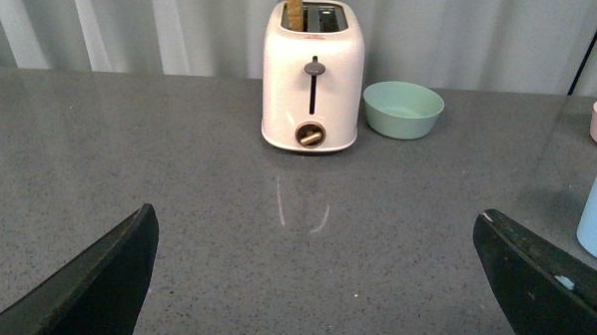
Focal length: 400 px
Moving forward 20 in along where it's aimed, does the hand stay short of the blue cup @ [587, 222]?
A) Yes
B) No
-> B
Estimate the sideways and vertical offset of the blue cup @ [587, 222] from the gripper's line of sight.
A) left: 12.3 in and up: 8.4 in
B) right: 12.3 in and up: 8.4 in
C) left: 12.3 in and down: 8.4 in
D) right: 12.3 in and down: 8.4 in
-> D
